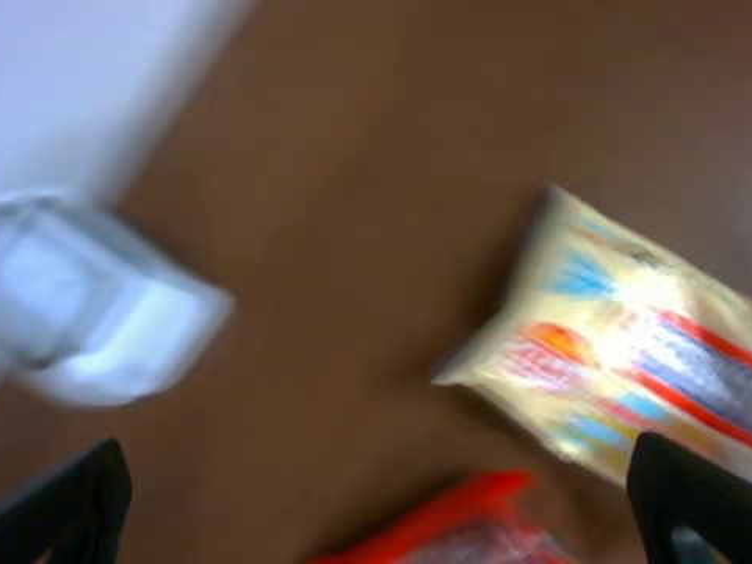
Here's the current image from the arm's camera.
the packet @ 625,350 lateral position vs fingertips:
Right by 0.123 meters.
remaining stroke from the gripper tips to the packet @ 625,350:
0.144 meters.
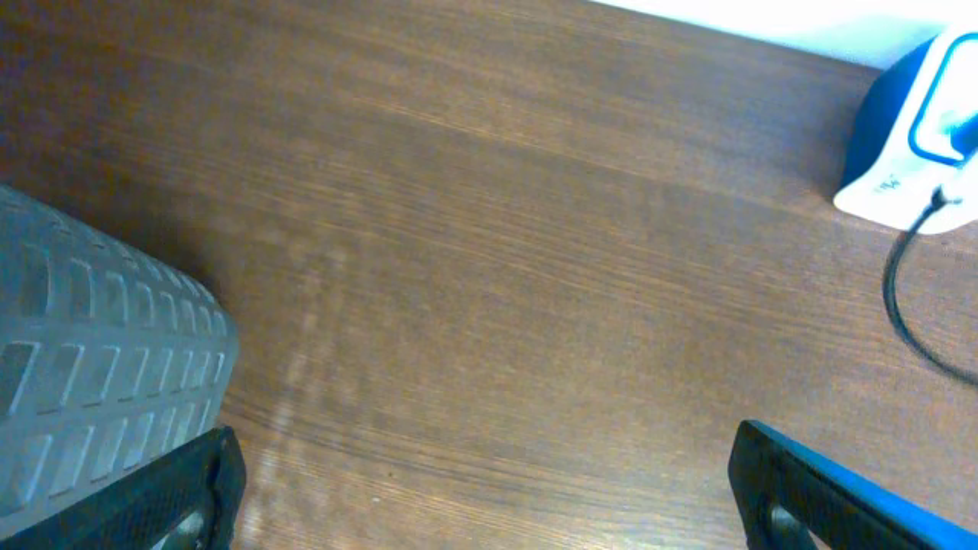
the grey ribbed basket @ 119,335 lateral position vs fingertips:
Left by 0.169 meters.
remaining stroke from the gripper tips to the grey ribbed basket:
0.118 meters.
